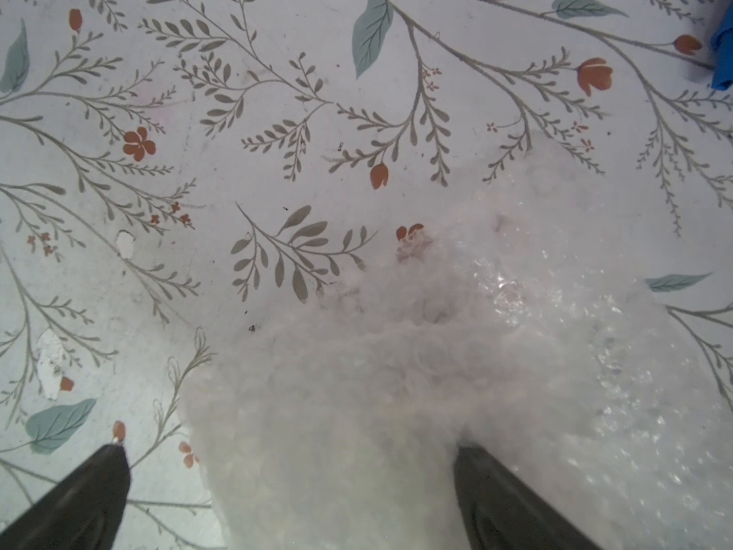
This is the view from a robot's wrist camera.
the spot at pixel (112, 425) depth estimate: 129 millimetres.
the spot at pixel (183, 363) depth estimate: 134 millimetres.
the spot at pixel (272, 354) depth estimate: 140 millimetres.
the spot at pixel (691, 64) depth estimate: 171 millimetres.
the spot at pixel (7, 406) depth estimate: 122 millimetres.
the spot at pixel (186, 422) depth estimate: 133 millimetres.
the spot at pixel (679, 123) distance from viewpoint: 169 millimetres.
